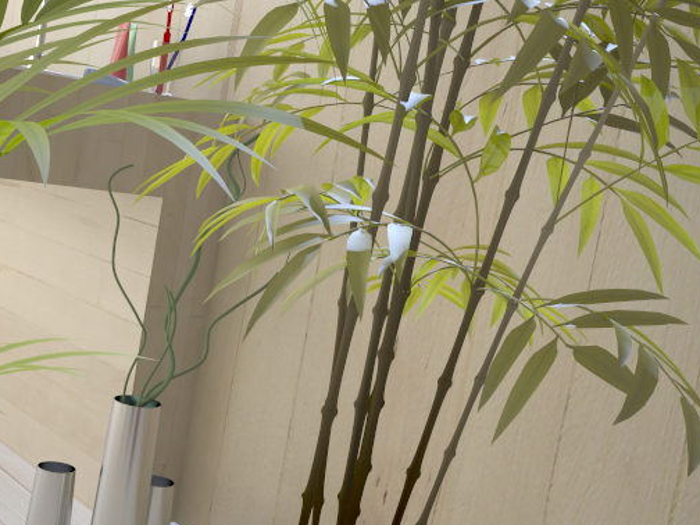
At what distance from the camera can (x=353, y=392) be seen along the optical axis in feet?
6.27

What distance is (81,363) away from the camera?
2317mm

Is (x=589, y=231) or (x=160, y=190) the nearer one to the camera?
(x=589, y=231)

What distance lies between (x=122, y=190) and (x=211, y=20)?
420 mm

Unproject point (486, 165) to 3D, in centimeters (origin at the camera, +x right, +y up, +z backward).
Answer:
(11, 8, -103)

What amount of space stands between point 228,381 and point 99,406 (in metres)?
0.27

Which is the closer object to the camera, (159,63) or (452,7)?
(452,7)

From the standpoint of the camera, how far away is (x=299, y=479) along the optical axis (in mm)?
1998

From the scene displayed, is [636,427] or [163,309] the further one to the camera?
[163,309]

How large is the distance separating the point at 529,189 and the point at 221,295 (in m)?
0.73

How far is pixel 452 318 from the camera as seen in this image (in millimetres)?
1761

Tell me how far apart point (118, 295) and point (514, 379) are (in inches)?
33.8

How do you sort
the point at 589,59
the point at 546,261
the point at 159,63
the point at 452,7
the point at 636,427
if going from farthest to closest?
the point at 159,63
the point at 546,261
the point at 636,427
the point at 452,7
the point at 589,59

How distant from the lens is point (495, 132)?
0.99 metres

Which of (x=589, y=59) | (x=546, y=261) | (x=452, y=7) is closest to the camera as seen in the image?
(x=589, y=59)

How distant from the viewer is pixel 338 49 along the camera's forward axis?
909 mm

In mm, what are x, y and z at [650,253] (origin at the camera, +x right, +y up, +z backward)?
(300, 9, -1263)

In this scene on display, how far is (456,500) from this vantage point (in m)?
1.73

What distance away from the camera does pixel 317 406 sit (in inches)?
77.8

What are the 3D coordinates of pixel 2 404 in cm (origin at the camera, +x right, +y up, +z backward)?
(-74, -30, -258)

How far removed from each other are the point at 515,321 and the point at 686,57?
0.41 m

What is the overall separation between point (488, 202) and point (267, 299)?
922 mm

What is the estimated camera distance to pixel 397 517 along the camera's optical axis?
3.56 ft
